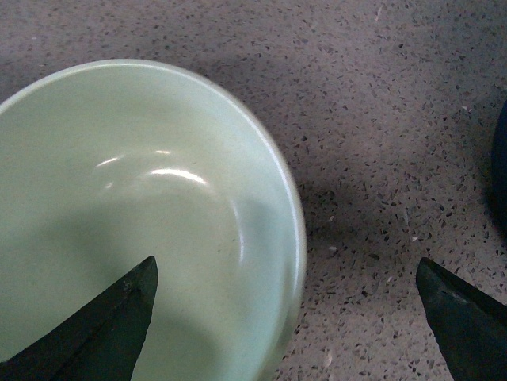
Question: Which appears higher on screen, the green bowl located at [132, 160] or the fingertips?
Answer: The green bowl located at [132, 160].

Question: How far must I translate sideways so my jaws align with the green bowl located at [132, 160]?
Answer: Left: 0.063 metres.

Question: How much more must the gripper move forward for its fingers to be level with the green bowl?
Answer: 0.055 metres.

